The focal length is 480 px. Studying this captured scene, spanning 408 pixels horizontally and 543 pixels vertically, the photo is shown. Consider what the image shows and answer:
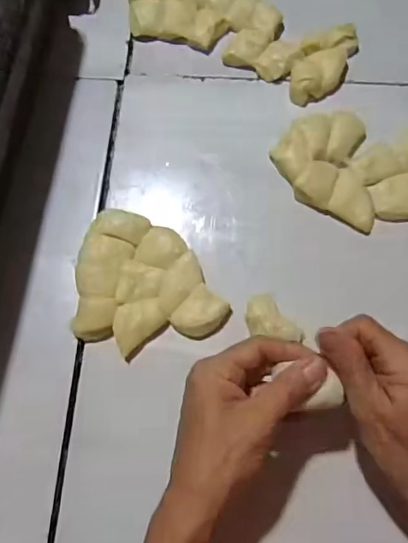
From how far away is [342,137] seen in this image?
458 millimetres

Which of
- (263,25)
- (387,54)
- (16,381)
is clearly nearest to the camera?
(16,381)

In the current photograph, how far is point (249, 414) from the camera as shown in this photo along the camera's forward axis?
31.5 centimetres

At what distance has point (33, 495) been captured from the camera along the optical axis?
1.409 ft

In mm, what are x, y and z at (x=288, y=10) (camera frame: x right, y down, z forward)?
(140, -434, 743)

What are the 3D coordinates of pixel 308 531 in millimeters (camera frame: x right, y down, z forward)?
(85, 209, 406)

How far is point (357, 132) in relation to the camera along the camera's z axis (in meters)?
0.460

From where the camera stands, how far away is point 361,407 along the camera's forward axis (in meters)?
0.320

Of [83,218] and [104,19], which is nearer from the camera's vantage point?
[83,218]

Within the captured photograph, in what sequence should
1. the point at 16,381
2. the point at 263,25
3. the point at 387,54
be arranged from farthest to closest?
the point at 387,54, the point at 263,25, the point at 16,381

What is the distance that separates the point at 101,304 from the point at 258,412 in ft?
0.585

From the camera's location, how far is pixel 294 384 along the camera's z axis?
32.2 cm

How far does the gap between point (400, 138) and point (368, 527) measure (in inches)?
13.87

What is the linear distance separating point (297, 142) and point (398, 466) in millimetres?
294

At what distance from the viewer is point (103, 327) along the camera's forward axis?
0.423 meters

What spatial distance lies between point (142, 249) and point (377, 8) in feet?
1.781

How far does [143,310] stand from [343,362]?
0.181 m

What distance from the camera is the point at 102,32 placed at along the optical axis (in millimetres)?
523

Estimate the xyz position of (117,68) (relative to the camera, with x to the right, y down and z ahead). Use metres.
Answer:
(-0.095, -0.224, 0.511)

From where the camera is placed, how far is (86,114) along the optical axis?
0.498m

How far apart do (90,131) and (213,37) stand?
173 mm

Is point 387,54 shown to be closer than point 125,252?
No

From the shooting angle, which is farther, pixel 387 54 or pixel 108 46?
pixel 387 54
